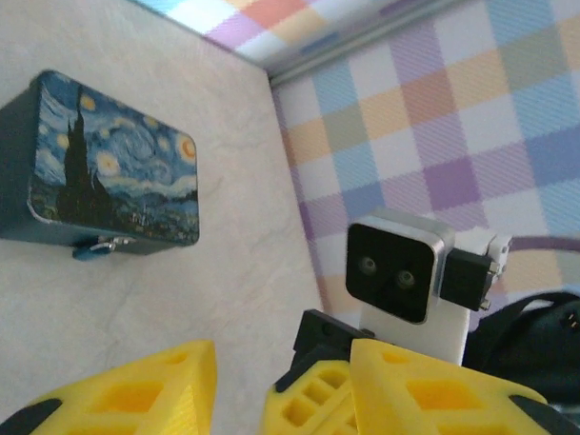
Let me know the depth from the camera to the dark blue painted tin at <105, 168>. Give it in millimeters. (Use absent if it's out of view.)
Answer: 317
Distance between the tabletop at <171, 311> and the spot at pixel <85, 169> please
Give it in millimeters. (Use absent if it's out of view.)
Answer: 207
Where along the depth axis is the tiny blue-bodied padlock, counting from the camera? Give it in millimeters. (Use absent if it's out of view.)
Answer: 342
